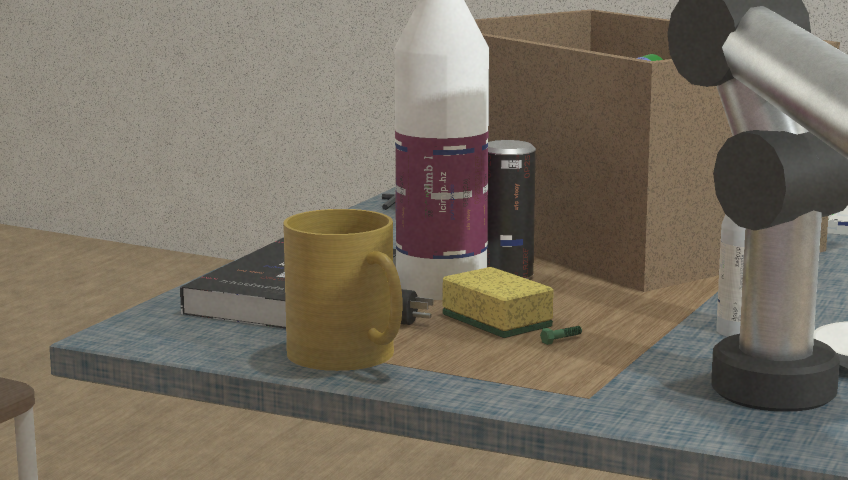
### What's farther from the viewpoint: the surface at x=510, y=190 or the mug at x=340, y=289?
[A] the surface at x=510, y=190
[B] the mug at x=340, y=289
[A]

### What distance is the bolt at x=558, y=334 from the camera at?
[A] 1.33 m
[B] 0.91 m
[A]

### Where along the depth axis is the can at x=511, y=207, counting from the camera?
[A] 1.49 m
[B] 0.72 m
[A]

### Work out which of the surface at x=383, y=204 and the surface at x=276, y=357 is closer to the camera.
[A] the surface at x=276, y=357
[B] the surface at x=383, y=204
[A]

### How distant is the can at x=511, y=207 from the mug at x=340, y=289?
[A] 0.63 m
[B] 0.29 m
[B]

### How far is the bolt at x=558, y=334 from the sponge at x=498, y=302?
[A] 0.06 m
[B] 0.10 m
[C] 0.03 m
[D] 0.18 m
[A]

